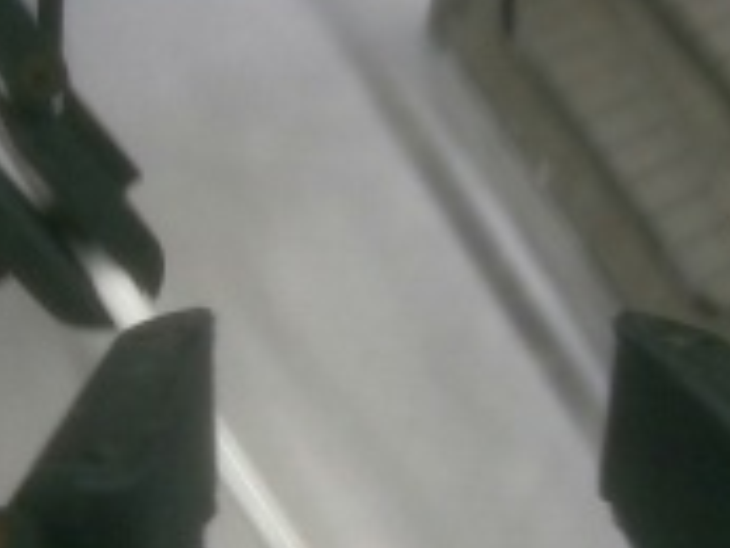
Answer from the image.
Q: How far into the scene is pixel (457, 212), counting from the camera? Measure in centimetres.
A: 22.7
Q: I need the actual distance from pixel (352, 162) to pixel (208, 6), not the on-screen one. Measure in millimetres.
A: 62
